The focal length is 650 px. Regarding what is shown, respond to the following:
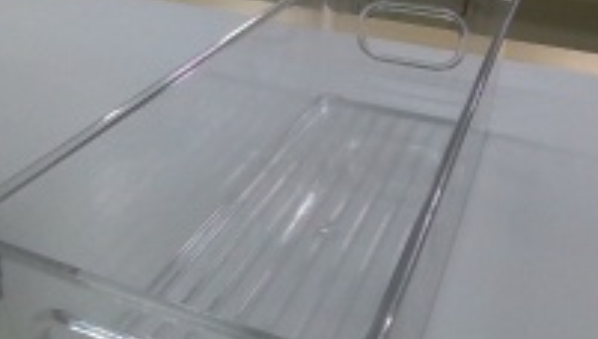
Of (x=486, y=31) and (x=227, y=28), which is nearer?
(x=486, y=31)

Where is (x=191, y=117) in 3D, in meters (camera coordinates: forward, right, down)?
(0.235, -0.040, -0.019)

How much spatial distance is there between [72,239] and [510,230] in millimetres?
175

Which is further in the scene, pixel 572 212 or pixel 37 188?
pixel 572 212

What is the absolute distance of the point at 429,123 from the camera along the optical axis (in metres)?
0.348

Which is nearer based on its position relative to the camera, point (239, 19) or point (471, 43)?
point (471, 43)

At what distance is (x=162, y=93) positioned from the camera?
0.210 m

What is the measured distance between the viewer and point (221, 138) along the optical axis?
10.40 inches

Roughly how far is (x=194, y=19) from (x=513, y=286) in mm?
323

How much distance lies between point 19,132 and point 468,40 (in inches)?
9.28

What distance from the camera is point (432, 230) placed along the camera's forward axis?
0.164 meters

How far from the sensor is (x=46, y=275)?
137 millimetres

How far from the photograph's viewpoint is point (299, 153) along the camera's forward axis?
1.046 feet

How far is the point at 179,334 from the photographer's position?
12.9cm

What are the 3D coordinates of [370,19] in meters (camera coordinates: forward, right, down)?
(0.341, 0.037, -0.080)

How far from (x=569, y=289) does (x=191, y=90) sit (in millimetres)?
155

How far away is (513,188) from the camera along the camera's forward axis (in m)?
0.301

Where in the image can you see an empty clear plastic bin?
(453, 162)
